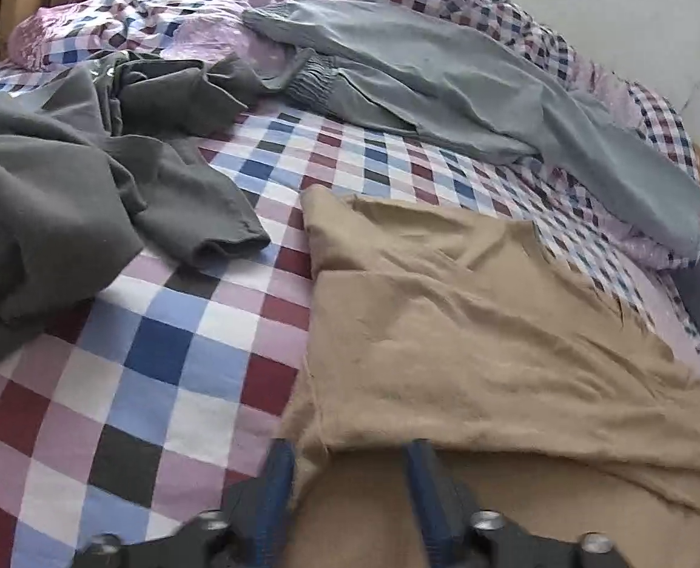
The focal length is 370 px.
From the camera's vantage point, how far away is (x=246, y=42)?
1.419 feet

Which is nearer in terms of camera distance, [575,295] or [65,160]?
[65,160]

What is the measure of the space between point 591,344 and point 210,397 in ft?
0.967

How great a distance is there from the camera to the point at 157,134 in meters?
0.273

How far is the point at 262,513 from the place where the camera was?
0.070 m

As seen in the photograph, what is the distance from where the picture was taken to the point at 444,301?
0.192 meters

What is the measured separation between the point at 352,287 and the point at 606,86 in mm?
973

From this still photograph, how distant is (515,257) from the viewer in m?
0.318

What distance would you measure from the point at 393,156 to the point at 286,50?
25.9 cm

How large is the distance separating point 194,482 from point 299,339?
0.077 metres

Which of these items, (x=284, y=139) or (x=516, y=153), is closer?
(x=284, y=139)

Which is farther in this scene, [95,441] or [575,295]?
[575,295]

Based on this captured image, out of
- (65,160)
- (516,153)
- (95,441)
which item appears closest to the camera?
(95,441)

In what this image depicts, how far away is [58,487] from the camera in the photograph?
0.277 feet

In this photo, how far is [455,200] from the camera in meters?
0.361

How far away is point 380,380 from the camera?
13.7 cm

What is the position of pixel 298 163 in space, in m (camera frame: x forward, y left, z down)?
(0.313, 0.044, -0.106)

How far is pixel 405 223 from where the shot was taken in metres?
0.285

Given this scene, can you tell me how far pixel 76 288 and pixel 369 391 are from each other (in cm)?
11.9

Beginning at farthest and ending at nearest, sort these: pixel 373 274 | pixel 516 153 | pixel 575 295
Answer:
pixel 516 153 > pixel 575 295 > pixel 373 274

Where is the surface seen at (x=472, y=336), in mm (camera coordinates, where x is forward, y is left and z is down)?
(200, -69, 28)

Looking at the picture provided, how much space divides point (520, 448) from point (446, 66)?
59.8 cm

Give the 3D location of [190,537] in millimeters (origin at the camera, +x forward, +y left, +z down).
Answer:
(58, 33, 50)
